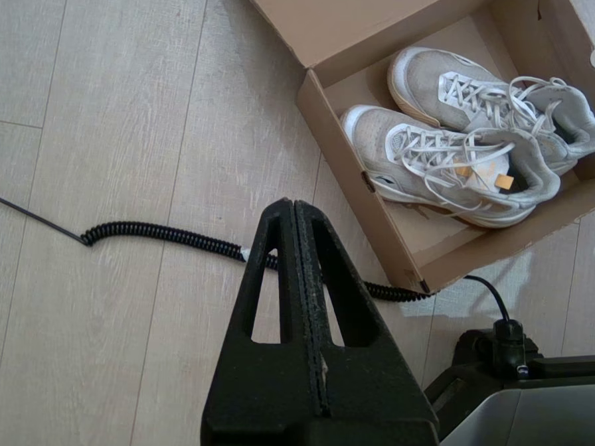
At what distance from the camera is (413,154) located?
0.606 metres

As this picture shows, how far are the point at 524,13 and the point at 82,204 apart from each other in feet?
2.249

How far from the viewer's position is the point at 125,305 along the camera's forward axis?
1.995 ft

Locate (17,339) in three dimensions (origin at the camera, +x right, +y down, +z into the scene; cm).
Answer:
(-40.9, 17.0, 58.8)

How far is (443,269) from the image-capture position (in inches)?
24.66

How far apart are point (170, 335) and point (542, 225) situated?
53.9 cm

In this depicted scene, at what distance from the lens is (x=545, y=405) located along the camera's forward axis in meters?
0.432

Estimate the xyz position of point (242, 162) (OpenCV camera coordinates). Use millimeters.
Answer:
(-83, -88, 633)

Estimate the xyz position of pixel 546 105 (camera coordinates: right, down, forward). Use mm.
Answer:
(324, -154, 601)

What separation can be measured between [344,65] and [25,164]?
0.474 m

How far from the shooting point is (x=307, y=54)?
542 mm

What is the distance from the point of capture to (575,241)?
69.5 cm

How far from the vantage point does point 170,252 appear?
61.7 cm

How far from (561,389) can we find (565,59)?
0.444m

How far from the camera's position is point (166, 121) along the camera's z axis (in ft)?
2.027

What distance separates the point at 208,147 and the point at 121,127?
129mm

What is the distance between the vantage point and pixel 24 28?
59.0 cm
